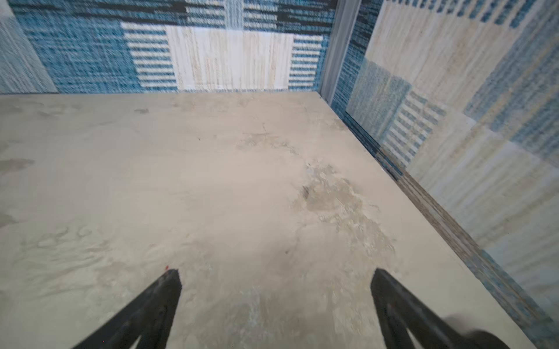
Question: Pixel <497, 277> vs pixel <362, 153>: is the first one nearer the camera? Yes or no?
Answer: Yes

Question: which is deeper pixel <445, 262> or pixel <419, 101>
Answer: Pixel <419, 101>

Question: What's the depth of pixel <475, 160> in this frame?
Answer: 24.0 centimeters

